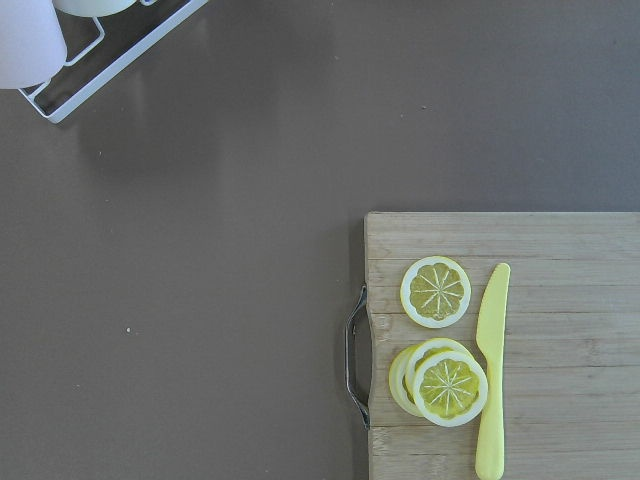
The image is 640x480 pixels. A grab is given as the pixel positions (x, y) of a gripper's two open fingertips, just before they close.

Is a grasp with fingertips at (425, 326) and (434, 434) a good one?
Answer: Yes

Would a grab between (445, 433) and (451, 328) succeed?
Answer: Yes

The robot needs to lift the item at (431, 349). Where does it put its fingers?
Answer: [[411, 430], [461, 330]]

